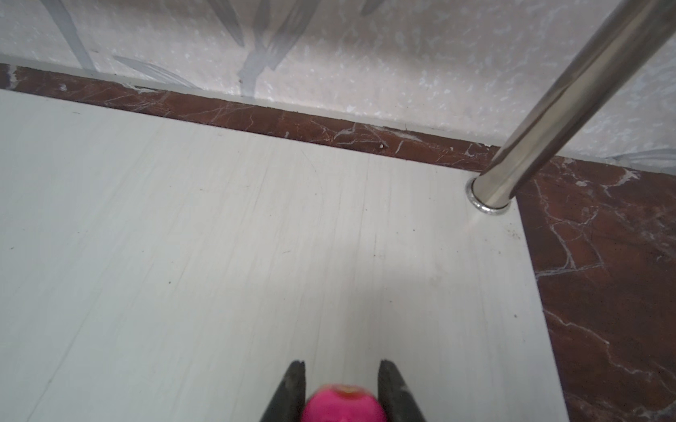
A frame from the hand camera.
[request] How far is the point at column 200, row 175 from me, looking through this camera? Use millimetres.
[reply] about 180 mm
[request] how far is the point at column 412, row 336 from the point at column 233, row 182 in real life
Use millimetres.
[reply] about 138 mm
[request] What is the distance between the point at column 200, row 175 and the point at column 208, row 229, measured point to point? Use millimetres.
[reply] about 40 mm
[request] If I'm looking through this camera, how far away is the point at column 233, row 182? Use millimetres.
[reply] about 179 mm
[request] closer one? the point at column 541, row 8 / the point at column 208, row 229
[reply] the point at column 208, row 229
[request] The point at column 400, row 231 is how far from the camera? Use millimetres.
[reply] about 171 mm
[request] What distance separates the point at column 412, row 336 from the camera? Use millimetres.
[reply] about 138 mm
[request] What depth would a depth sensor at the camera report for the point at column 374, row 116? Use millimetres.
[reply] about 350 mm
